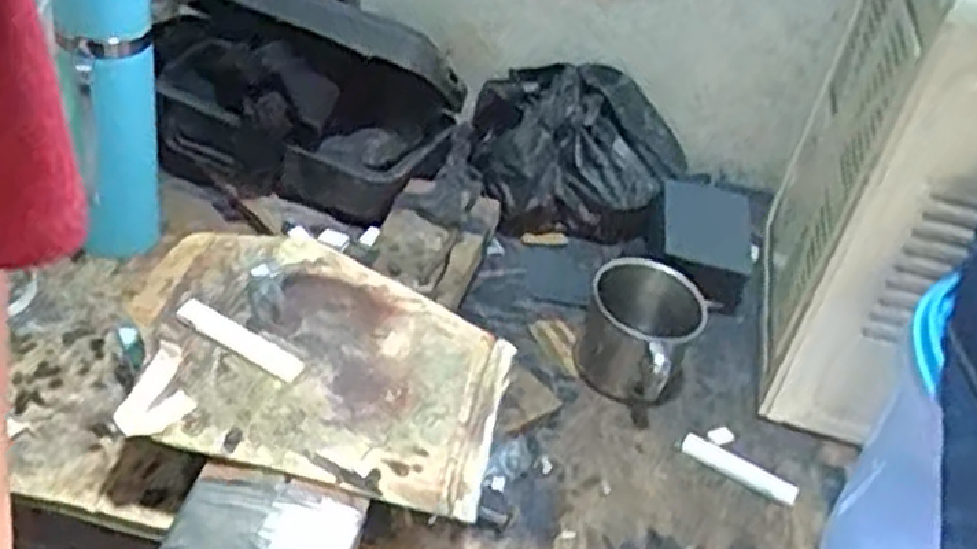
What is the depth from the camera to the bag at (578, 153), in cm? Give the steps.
Edges: (470, 161), (687, 161)
Real size across the view ≈ 18.7 cm
Apparent size = 687 - 470 = 217 px
Focal length ≈ 1000 px
Distance from the camera = focal length * real size / apparent size = 1000 * 18.7 / 217 = 86.2 cm
